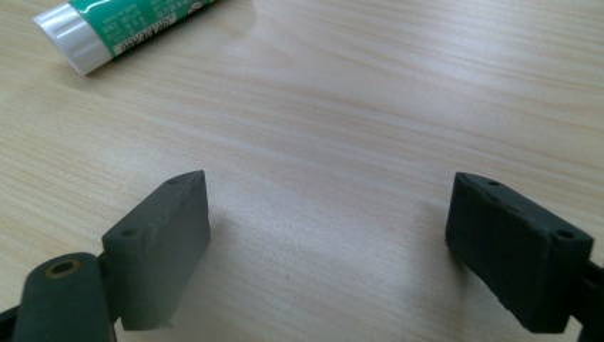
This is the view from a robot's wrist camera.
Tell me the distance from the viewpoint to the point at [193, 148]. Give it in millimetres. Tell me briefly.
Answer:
The camera is 120 mm from the point at [193, 148].
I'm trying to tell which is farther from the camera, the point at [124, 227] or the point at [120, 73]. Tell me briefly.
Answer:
The farther one is the point at [120, 73].
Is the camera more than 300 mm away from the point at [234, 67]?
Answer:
Nope
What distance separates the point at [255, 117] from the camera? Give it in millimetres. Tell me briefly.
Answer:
Looks like 127 mm.
